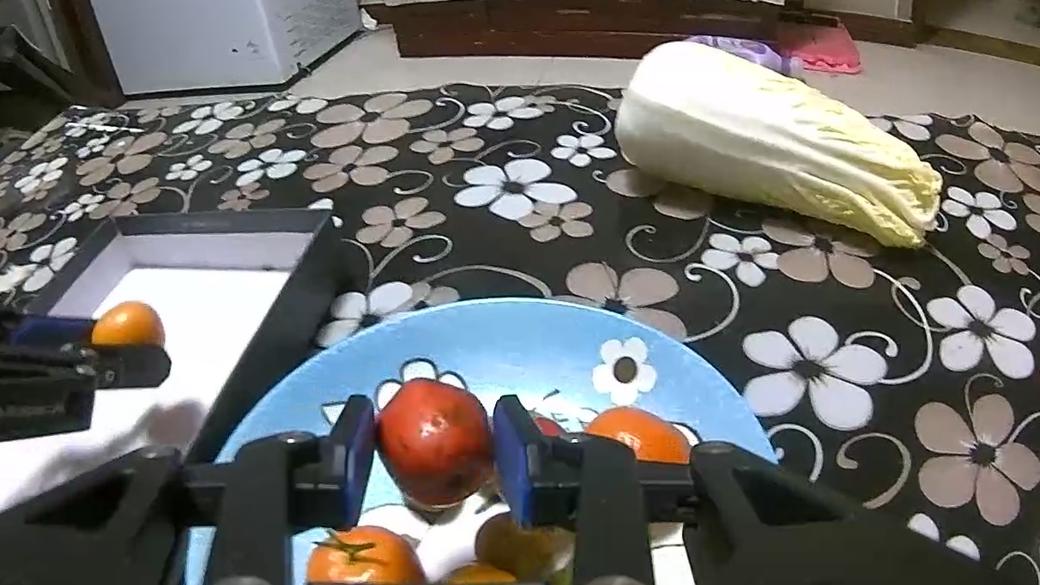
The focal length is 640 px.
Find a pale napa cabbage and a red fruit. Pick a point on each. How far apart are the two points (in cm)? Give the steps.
Pale napa cabbage: at (708, 120), depth ≈ 32.3 cm
Red fruit: at (431, 430), depth ≈ 13.3 cm
Difference in the image plane ≈ 18.9 cm
Depth difference = 32.3 − 13.3 = 19.0 cm
Distance = √(difference in the image plane² + depth difference²) = √(18.9² + 19.0²) = 26.8 cm
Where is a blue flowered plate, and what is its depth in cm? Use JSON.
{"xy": [570, 360], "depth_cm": 26.1}
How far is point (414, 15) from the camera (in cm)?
187.0
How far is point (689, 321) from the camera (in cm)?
29.0
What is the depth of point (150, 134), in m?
0.63
